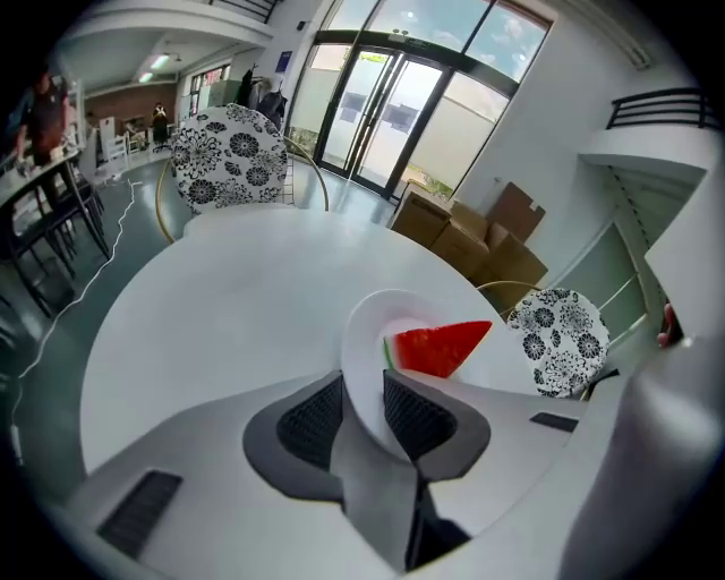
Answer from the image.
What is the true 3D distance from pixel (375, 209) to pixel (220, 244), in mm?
2346mm
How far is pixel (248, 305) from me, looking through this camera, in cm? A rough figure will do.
12cm
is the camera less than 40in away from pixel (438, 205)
Nope
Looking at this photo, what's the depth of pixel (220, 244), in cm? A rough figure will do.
14cm
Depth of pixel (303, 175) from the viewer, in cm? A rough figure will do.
226cm
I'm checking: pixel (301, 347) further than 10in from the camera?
Nope
